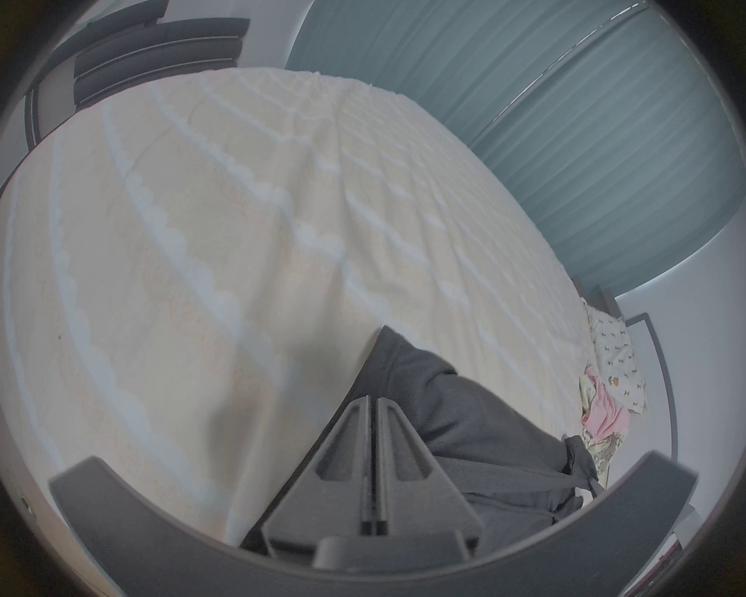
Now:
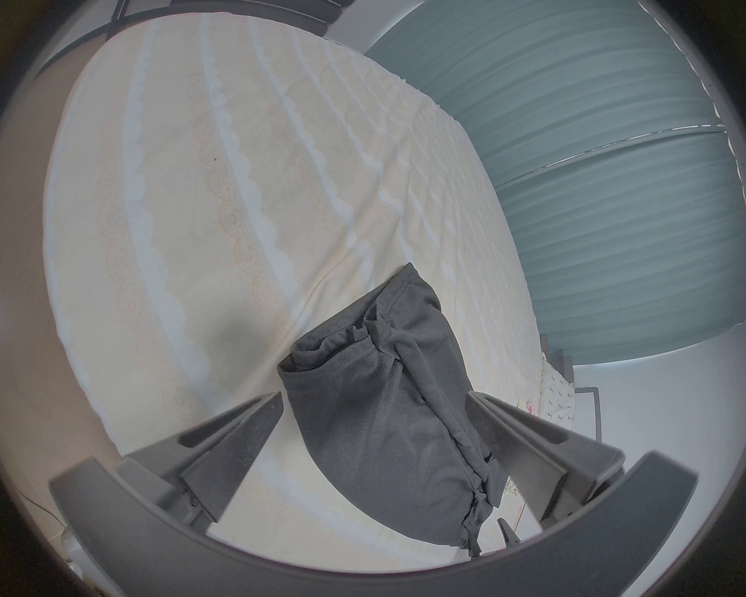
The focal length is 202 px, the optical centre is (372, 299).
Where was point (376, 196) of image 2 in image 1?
[288, 246]
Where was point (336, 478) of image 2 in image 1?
out of view
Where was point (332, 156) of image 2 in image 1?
[198, 222]
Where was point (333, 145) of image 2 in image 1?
[200, 202]
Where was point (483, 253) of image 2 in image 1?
[488, 231]
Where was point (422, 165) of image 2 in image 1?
[365, 156]
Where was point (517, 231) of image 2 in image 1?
[508, 181]
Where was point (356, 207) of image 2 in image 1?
[253, 289]
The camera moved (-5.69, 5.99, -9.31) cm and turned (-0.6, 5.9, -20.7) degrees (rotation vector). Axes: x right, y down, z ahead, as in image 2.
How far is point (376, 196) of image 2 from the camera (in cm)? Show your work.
In image 1: (288, 246)
Lens distortion: small
Corrected for the turn = (288, 246) rotated by (0.6, -5.9, 20.7) degrees = (289, 210)
Disparity in x = 289 - 376 = -87 px
Pixels from centre = 289 - 372 = -83 px
Depth = (focal length * move right - pixels from centre * move ahead) / disparity = (202 * (-5.69) - (-83) * (-9.31)) / (-87) = (-1149.38 - 772.73) / (-87) = -1922.11 / (-87) = 22.1 cm
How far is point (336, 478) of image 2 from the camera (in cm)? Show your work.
In image 1: out of view, so can't triangulate
Depth by eye ≈ 12.3 cm
